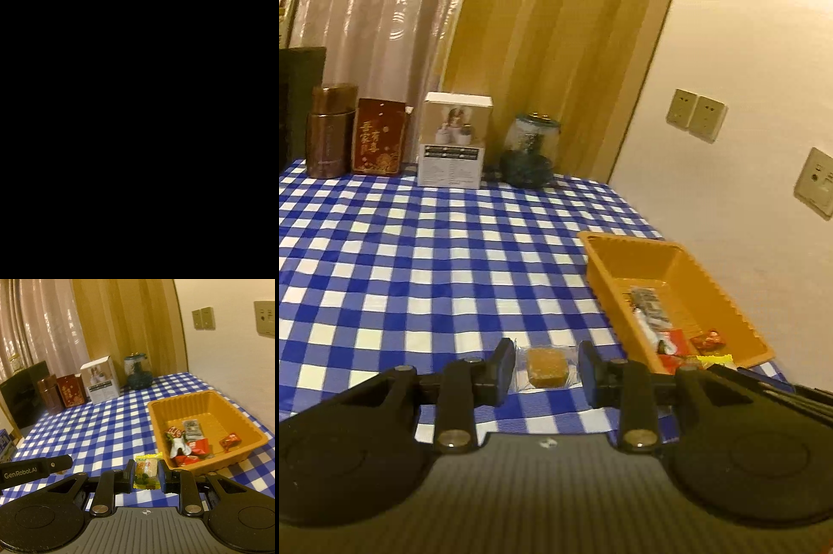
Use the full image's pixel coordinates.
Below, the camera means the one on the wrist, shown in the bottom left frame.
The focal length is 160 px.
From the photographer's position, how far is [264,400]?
31.8cm

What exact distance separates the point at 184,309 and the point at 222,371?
39.8 centimetres

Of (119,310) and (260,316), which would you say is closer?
(260,316)

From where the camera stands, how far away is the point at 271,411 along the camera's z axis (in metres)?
0.300

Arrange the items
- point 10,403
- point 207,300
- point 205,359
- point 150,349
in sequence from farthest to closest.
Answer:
point 10,403 > point 150,349 > point 205,359 > point 207,300

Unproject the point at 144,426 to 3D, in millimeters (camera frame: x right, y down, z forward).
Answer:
(22, 30, 472)

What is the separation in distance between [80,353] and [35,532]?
1.701 m

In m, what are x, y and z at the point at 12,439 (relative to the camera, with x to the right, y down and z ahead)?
(-1.384, 0.224, 1.333)

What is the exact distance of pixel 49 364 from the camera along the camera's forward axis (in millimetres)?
1491

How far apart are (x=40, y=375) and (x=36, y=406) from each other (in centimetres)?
21.5

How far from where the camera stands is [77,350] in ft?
4.807

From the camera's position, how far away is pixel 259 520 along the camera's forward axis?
3.7 centimetres

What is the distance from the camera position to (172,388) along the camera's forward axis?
67.1 cm

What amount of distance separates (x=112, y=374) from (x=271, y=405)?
1.974 feet

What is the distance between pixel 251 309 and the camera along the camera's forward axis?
25.2 centimetres

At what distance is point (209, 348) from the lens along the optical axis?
549 mm

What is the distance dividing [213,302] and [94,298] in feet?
1.792

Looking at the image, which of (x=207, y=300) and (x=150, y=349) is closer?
(x=207, y=300)

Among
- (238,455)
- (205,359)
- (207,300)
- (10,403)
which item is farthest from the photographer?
(10,403)

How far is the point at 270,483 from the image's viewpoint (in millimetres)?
199

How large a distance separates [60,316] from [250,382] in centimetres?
171.3

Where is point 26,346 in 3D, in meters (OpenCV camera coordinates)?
(-1.213, -0.771, 1.286)

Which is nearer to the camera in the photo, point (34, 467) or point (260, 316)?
point (34, 467)
